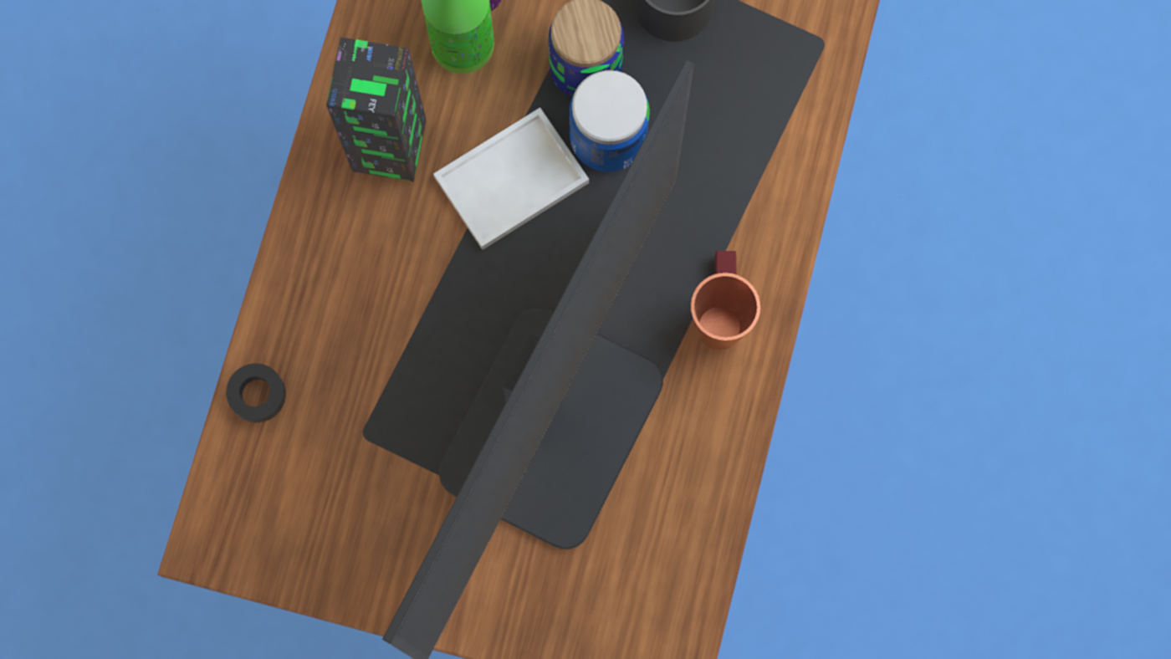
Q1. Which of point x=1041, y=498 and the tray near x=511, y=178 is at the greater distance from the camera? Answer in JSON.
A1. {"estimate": "point x=1041, y=498"}

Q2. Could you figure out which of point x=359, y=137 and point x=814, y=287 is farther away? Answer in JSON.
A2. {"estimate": "point x=814, y=287"}

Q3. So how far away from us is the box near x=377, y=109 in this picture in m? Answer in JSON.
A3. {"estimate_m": 1.87}

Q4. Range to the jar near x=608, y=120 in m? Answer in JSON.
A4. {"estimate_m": 1.99}

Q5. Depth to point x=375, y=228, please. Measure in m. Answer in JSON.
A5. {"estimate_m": 2.07}

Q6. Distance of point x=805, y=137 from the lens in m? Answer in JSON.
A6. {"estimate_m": 2.09}

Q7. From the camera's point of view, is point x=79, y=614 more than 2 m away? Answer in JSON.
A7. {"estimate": true}

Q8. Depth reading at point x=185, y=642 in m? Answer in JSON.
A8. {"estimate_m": 2.72}

